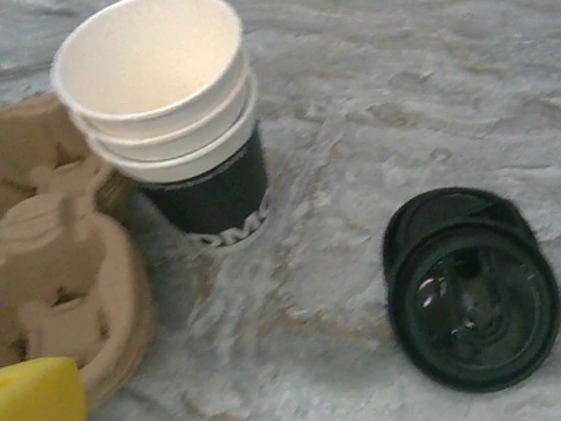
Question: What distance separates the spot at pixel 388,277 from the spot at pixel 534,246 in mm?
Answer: 77 mm

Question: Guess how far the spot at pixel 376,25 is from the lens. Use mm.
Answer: 450 mm

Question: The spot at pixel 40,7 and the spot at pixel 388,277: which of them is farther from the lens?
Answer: The spot at pixel 40,7

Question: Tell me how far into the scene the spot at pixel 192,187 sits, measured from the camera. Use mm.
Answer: 277 mm

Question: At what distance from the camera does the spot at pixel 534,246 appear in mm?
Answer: 263 mm

